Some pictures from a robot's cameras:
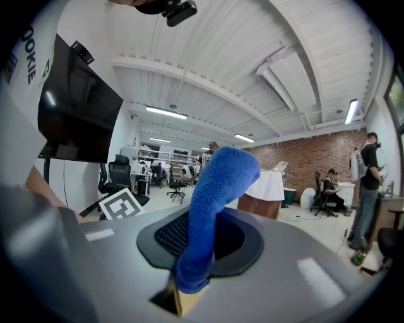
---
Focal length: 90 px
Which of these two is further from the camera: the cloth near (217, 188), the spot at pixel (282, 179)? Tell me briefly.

The spot at pixel (282, 179) is deeper.

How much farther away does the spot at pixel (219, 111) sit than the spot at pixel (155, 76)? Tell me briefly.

Estimated 1.20 m.

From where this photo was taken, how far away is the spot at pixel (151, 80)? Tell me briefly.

1.64 m or so.

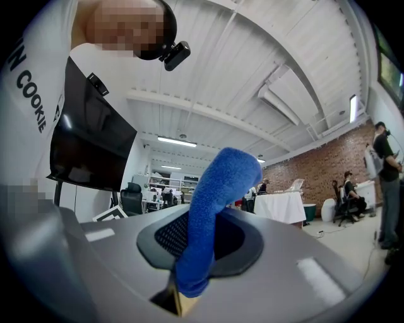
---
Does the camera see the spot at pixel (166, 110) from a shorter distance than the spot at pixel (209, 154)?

yes

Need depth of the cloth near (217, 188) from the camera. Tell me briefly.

Looks like 0.08 m.

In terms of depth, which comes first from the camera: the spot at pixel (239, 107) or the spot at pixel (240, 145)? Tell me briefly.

It's the spot at pixel (239, 107).

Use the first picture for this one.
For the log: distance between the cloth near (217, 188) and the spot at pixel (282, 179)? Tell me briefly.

Estimated: 0.82 m.

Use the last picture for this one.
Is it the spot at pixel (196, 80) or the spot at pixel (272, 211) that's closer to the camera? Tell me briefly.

The nearer one is the spot at pixel (272, 211).

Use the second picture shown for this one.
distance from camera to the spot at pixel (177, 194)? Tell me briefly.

The camera is 4.14 m from the spot at pixel (177, 194).

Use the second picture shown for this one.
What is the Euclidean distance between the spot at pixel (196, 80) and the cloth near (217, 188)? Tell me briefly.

The distance is about 1.94 m.

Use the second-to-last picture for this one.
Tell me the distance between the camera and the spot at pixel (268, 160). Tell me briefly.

Close to 3.63 m.

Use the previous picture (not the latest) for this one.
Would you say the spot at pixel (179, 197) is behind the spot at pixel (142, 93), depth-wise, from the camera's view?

yes

